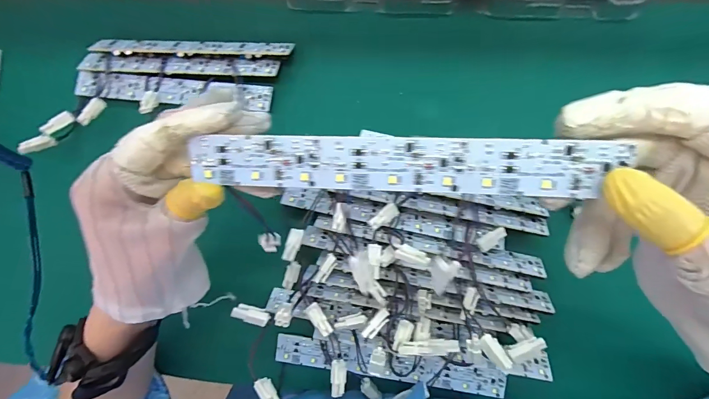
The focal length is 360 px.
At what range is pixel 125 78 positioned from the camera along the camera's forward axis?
0.357m

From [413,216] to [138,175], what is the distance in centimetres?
21.1

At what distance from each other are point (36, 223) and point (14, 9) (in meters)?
0.403

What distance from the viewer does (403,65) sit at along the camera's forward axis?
347 millimetres

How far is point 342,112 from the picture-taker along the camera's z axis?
34.6cm

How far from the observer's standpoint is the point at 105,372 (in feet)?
0.751

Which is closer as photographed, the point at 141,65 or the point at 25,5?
the point at 141,65

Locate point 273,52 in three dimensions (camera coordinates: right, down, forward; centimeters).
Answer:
(-7.4, -13.4, 33.2)

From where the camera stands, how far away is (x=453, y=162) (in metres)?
0.157

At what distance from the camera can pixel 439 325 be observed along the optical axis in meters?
0.305

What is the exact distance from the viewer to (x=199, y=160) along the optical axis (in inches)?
6.86

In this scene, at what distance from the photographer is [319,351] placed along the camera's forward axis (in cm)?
31.4

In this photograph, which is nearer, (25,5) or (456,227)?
(456,227)

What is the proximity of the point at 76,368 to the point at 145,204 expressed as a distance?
0.133 metres

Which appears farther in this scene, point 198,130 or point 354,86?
point 354,86

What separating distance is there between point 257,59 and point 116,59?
0.142m

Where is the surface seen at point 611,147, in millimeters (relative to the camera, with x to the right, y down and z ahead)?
(103, -21, 145)

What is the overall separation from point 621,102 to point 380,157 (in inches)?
3.79

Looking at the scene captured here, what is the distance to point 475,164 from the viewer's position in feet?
0.510

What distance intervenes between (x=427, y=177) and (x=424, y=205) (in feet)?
0.495

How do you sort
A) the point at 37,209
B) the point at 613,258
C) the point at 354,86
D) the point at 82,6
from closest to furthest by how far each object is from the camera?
the point at 613,258
the point at 37,209
the point at 354,86
the point at 82,6

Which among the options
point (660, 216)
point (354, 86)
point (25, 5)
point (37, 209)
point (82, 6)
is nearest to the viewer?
point (660, 216)

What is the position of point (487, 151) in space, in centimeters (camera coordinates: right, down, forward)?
(5.6, -2.0, 15.3)
